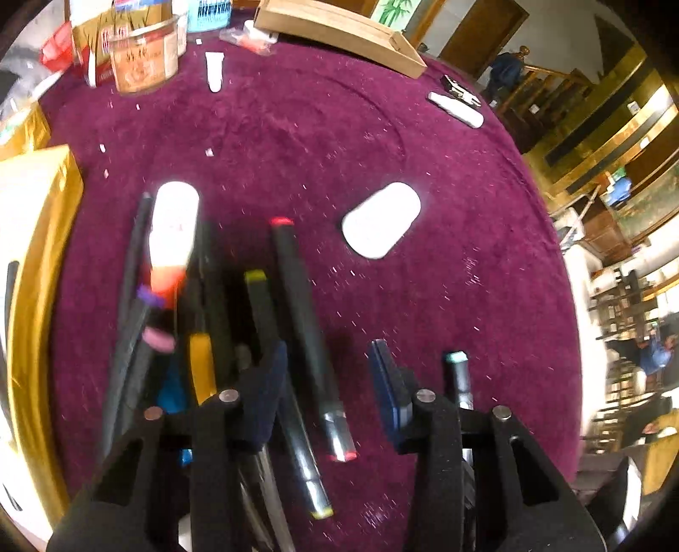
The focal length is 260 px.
The actual distance between the surface at column 490, row 307 and the white bottle at column 174, row 224 is close to 250 mm.
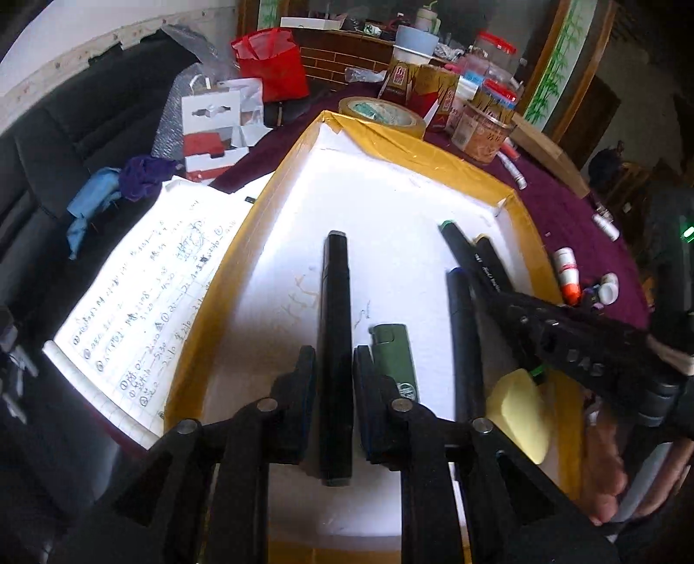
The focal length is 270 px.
The actual distance between the yellow sponge at column 521, row 412 and the green lighter at column 392, row 356 is close to 89 mm.
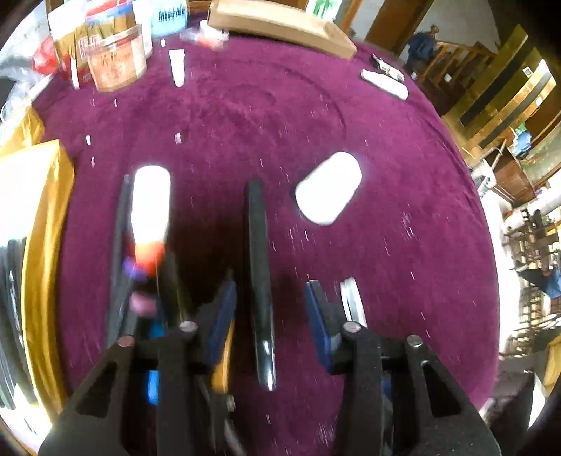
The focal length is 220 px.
The actual distance between the white tube at column 176, row 66 and the surface at column 259, row 287 is close to 289 mm.
